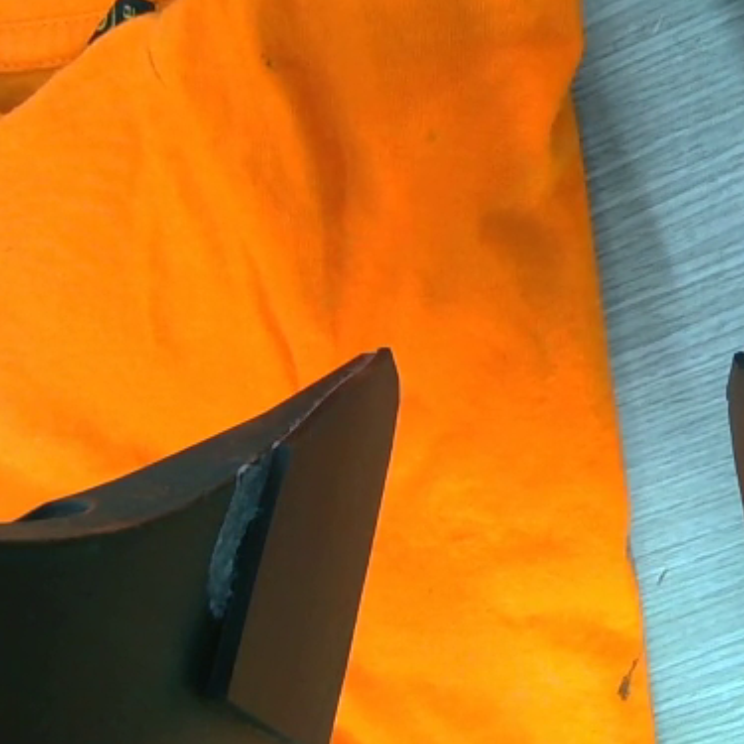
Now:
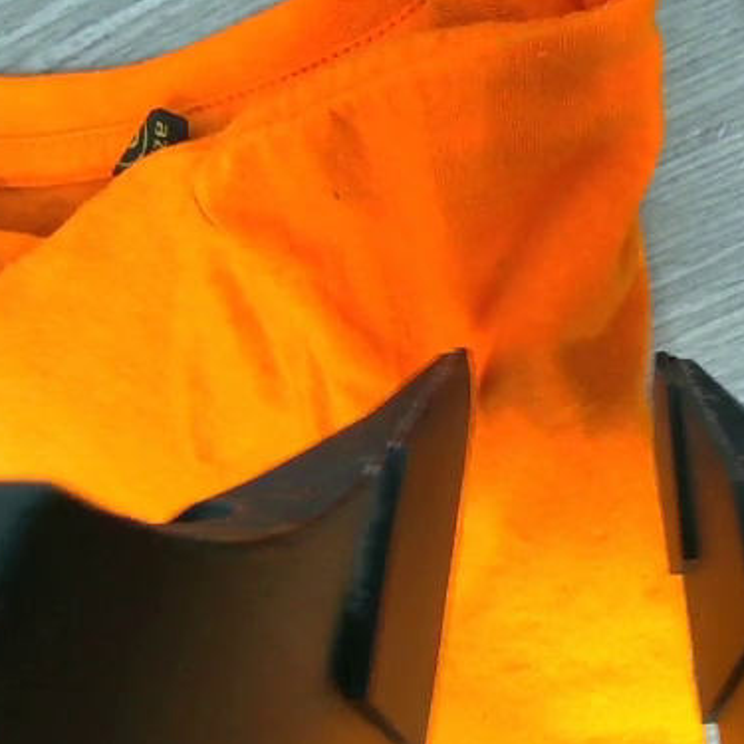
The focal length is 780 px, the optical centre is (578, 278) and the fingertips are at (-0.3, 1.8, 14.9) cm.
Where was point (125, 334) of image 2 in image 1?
[85, 208]
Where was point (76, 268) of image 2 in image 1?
[44, 139]
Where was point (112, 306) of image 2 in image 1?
[77, 179]
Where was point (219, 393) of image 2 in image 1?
[175, 274]
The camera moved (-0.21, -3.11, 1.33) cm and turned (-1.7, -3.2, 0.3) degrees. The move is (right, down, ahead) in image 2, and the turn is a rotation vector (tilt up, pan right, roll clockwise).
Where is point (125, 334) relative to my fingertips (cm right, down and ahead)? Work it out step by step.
Match in image 1: (85, 208)
Lens distortion: small
Corrected for the turn = (85, 208) rotated by (1.7, 3.2, -0.3) degrees = (142, 190)
Parallax in y = 190 − 334 = -144 px
Pixels from centre = 190 − 278 = -88 px
Depth = (focal length × move down − pixels from centre × move ahead) / parallax = (780 × (-3.11) − (-88) × 1.33) / (-144) = (-2425.8 − (-117.04)) / (-144) = -2308.76 / (-144) = 16.0 cm
Right of the camera = (x − centre x) × depth / focal length = (125 − 578) × 16.0 / 780 = -9.3 cm
Down from the camera = (y − centre y) × depth / focal length = (334 − 278) × 16.0 / 780 = 1.1 cm
From the fingertips = (right, down, depth) − fingertips = (-9.3, 1.1, 16.0) − (-0.3, 1.8, 14.9) = (-9.0, -0.7, 1.1) cm
Between the fingers? no
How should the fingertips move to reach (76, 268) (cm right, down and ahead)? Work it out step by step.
Match in image 1: (44, 139)
Lens distortion: small
Corrected for the turn = (44, 139) rotated by (1.7, 3.2, -0.3) degrees = (102, 123)
Parallax in y = 123 − 268 = -145 px
Pixels from centre = 123 − 278 = -155 px
Depth = (focal length × move down − pixels from centre × move ahead) / parallax = (780 × (-3.11) − (-155) × 1.33) / (-145) = (-2425.8 − (-206.15)) / (-145) = -2219.65 / (-145) = 15.3 cm
Right of the camera ≈ -10.0 cm
Down from the camera ≈ -0.2 cm
From the fingertips = (right, down, depth) − fingertips = (-10.0, -0.2, 15.3) − (-0.3, 1.8, 14.9) = (-9.7, -2.0, 0.4) cm
Between the fingers? no
